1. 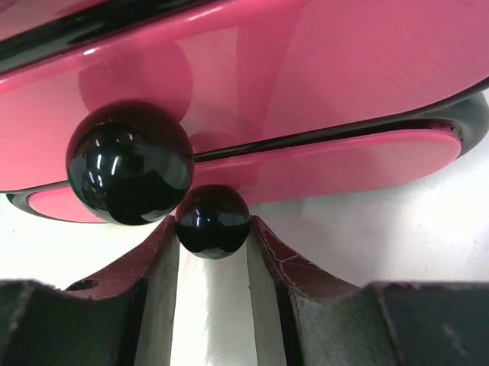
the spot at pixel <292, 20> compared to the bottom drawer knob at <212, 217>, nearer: The spot at pixel <292, 20>
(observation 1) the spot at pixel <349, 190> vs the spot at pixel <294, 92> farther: The spot at pixel <349, 190>
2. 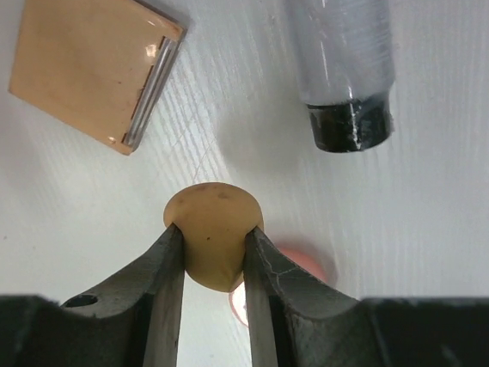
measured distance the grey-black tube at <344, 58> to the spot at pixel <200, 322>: 7.4 inches
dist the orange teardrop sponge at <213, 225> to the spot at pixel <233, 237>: 0.3 inches
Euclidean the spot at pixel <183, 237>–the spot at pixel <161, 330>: 2.3 inches
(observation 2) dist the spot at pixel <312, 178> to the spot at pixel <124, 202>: 4.1 inches
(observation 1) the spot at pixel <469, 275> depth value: 5.3 inches
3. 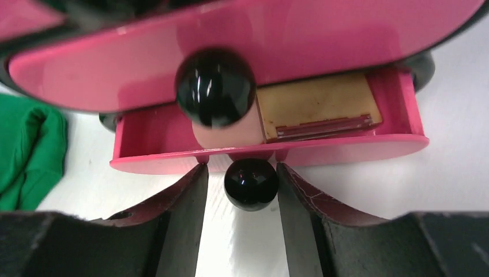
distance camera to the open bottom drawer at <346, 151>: 5.0 inches
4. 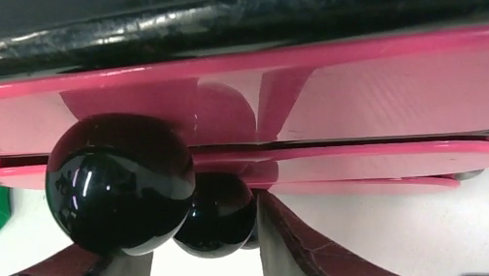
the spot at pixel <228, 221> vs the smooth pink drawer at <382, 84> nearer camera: The smooth pink drawer at <382, 84>
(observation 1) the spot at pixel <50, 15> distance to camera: 2.4 inches
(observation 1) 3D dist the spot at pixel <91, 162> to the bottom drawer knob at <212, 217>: 2.3 inches
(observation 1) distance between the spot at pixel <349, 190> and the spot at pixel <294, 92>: 2.7 inches
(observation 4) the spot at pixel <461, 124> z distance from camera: 3.6 inches
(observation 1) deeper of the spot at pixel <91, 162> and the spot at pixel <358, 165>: The spot at pixel <358, 165>
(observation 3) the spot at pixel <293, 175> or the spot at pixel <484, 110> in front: The spot at pixel <293, 175>
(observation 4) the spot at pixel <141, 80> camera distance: 2.5 inches
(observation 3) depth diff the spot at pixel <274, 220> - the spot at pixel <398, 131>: 1.3 inches
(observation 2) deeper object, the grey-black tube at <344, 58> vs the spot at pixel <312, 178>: The spot at pixel <312, 178>
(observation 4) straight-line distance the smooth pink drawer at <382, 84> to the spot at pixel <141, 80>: 1.5 inches
